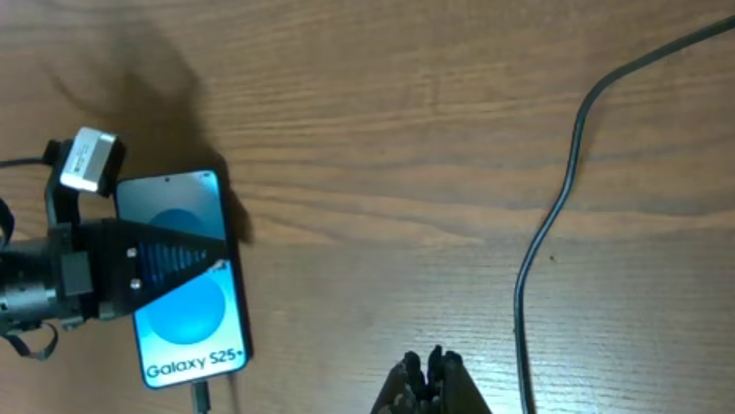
**How far is the spot at (x=713, y=315) from me, looking through this camera (inches)?**
About 10.3 inches

**please estimate depth for the spot at (x=263, y=372)
Use inches.**
About 15.8 inches

**please estimate depth for the spot at (x=67, y=225)
Use inches.**
About 12.9 inches

